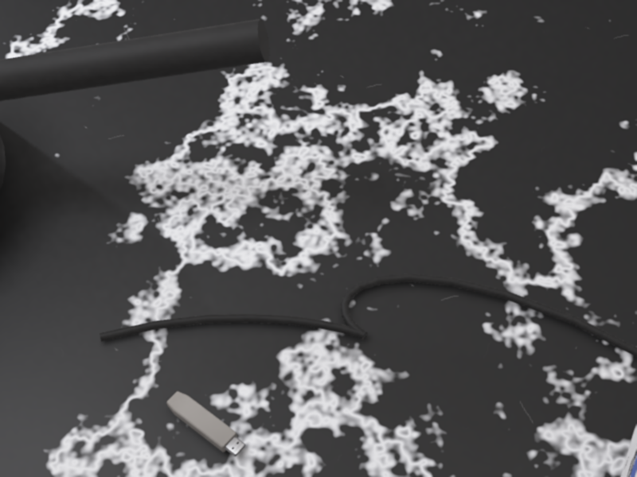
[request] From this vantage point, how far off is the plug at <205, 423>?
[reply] approx. 55.9 cm
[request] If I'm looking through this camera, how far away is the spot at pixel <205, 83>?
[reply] approx. 70.8 cm
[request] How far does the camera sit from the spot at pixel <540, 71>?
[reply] approx. 70.0 cm
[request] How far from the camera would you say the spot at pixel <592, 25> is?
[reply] approx. 72.2 cm
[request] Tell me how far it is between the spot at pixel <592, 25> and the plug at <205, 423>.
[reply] approx. 36.9 cm
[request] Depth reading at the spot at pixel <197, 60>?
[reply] approx. 56.3 cm
